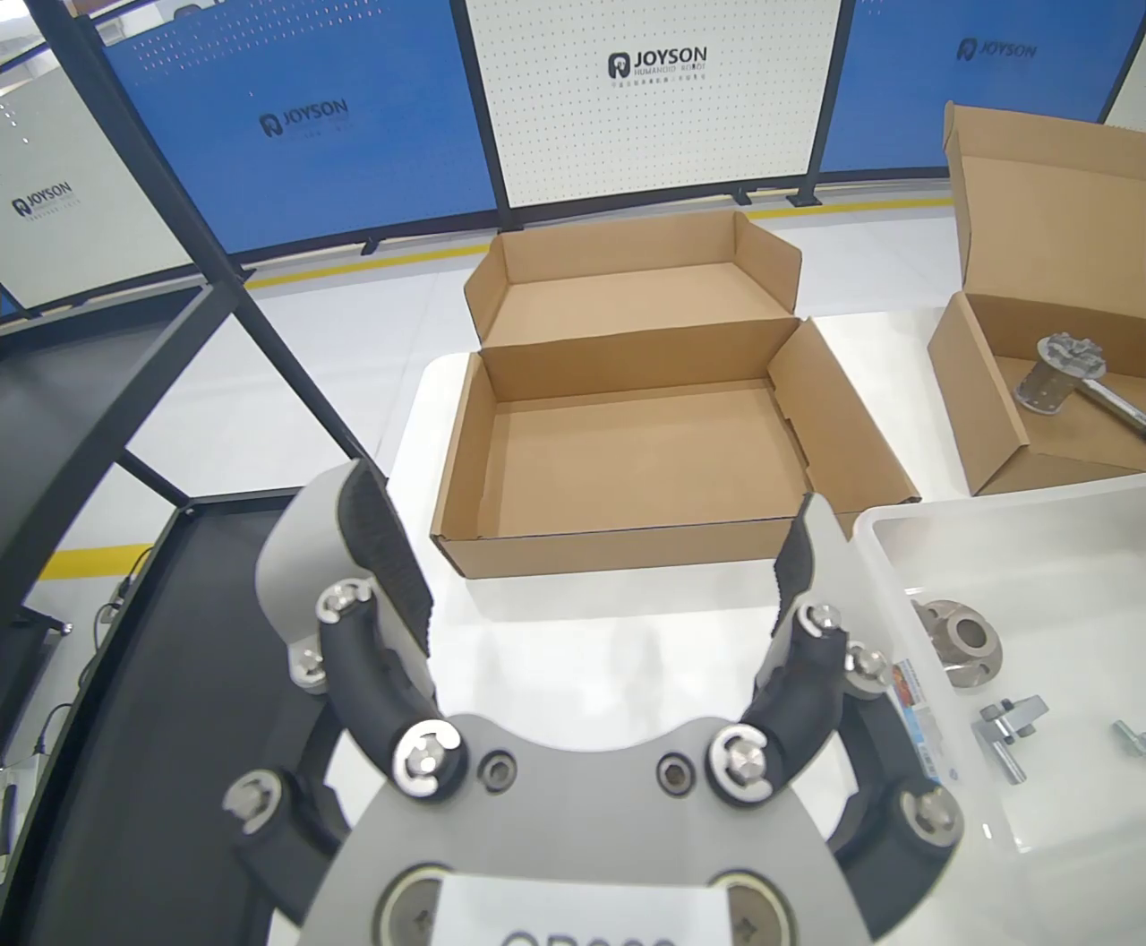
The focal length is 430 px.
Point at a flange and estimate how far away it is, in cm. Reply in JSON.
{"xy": [962, 638], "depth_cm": 26.7}
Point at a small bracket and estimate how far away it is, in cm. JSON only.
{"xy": [1007, 726], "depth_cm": 23.2}
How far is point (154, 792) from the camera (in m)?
0.429
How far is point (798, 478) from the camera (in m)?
0.368
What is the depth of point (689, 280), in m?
0.519
